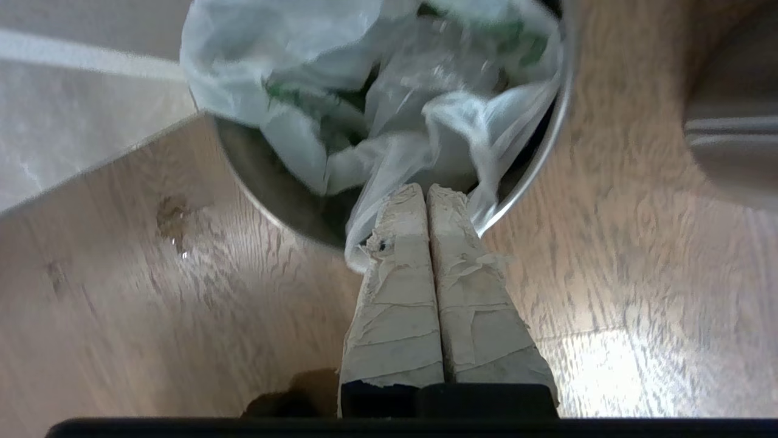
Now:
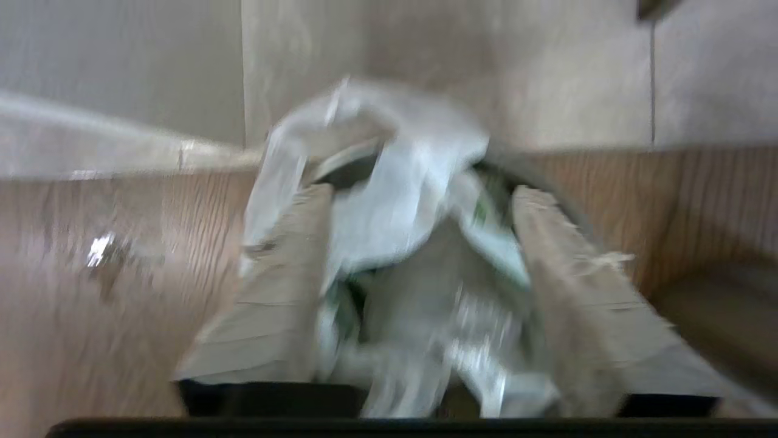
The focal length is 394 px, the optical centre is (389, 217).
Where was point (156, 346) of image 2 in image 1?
[233, 280]
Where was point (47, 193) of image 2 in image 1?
[108, 176]
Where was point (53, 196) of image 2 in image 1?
[114, 178]
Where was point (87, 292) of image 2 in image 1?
[166, 250]
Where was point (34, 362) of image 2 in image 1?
[151, 321]
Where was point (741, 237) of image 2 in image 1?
out of view
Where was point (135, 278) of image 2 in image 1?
[198, 227]
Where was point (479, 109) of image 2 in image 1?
out of view
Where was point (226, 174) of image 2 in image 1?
hidden
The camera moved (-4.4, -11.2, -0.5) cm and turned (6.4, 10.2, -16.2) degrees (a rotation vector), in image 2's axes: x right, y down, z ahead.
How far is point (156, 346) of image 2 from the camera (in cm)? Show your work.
Same point in image 1: (233, 280)
Lens distortion: small
Corrected for the turn = (233, 280) rotated by (-6.4, -10.2, 16.2) degrees = (122, 271)
Disparity in y = 271 - 346 = -75 px
Pixels from centre = 271 - 217 = 54 px
Depth = (focal length * move down - pixels from centre * move ahead) / disparity = (394 * (-11.2) - 54 * (-0.5)) / (-75) = (-4412.8 - (-27)) / (-75) = -4385.8 / (-75) = 58.5 cm
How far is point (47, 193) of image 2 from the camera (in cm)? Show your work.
Same point in image 1: (108, 176)
Lens distortion: small
Corrected for the turn = (108, 176) rotated by (-6.4, -10.2, 16.2) degrees = (14, 119)
Disparity in y = 119 - 193 = -74 px
Pixels from centre = 119 - 217 = -98 px
Depth = (focal length * move down - pixels from centre * move ahead) / disparity = (394 * (-11.2) - (-98) * (-0.5)) / (-74) = (-4412.8 - 49) / (-74) = -4461.8 / (-74) = 60.3 cm
